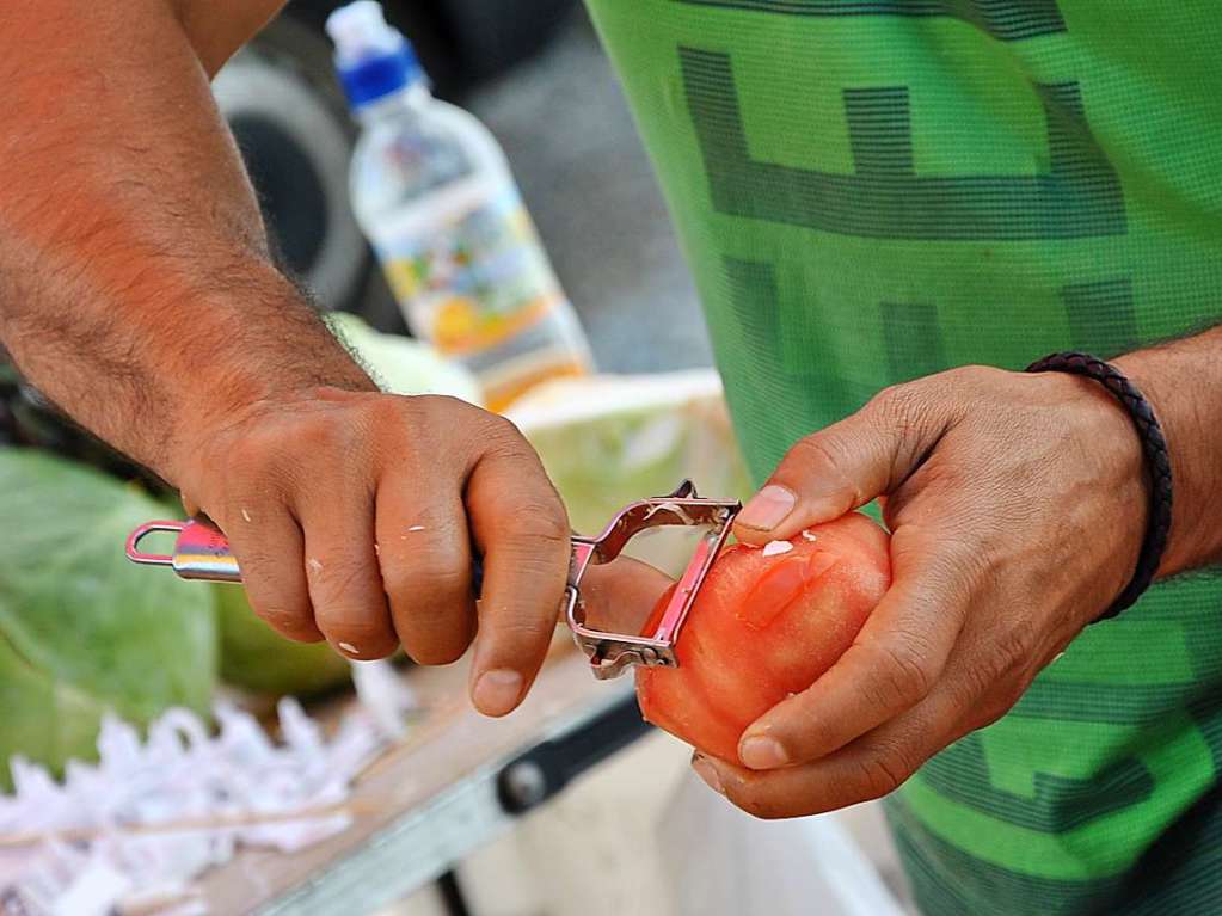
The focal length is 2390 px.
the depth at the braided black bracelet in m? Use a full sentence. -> The z-distance from the camera to the braided black bracelet is 0.692 metres.
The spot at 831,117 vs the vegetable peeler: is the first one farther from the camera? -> yes
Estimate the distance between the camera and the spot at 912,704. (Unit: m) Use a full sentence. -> Relative to the camera, the spot at 912,704 sits at a depth of 0.636 metres.
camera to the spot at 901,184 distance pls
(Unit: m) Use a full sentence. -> From the viewpoint of this photo, the spot at 901,184 is 0.816 metres away.
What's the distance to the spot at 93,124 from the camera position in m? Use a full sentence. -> The camera sees the spot at 93,124 at a depth of 0.797 metres.
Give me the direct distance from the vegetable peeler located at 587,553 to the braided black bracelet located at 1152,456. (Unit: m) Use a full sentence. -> Taking depth into account, the vegetable peeler located at 587,553 and the braided black bracelet located at 1152,456 are 0.167 metres apart.
